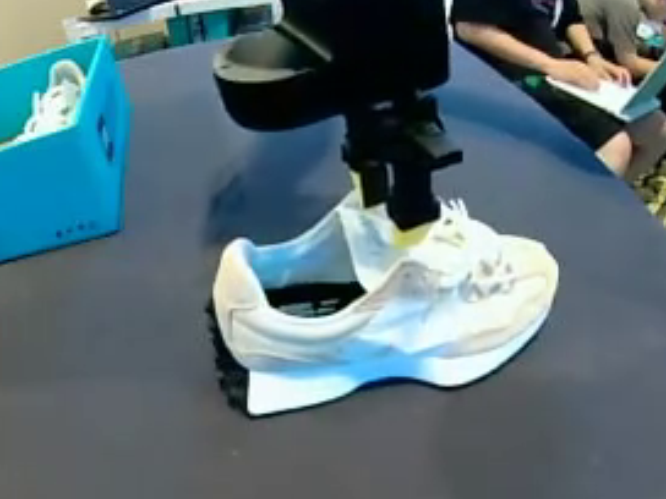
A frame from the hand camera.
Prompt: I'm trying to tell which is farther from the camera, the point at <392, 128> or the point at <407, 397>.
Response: The point at <407, 397>

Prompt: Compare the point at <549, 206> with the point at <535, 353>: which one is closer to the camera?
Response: The point at <535, 353>

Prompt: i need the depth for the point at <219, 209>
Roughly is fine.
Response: 561 mm

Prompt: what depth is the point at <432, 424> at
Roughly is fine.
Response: 359 mm

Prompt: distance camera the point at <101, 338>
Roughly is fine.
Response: 419 mm

